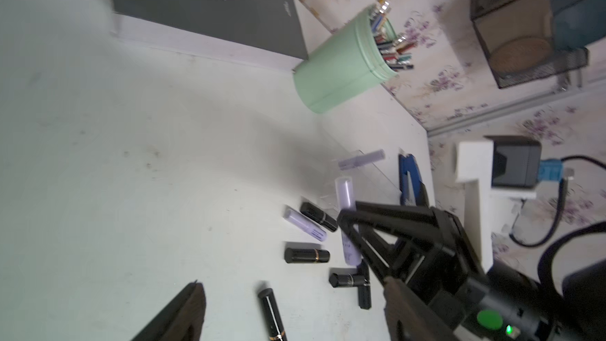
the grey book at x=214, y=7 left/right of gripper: left
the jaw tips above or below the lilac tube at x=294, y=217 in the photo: below
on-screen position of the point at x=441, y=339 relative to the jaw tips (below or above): below
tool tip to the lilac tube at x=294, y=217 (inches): 9.9
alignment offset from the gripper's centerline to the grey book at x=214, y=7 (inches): left 4.1 / up 4.6
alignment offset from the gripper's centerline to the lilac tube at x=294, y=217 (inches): left 0.1 / down 5.4
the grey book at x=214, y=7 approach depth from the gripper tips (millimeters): 283
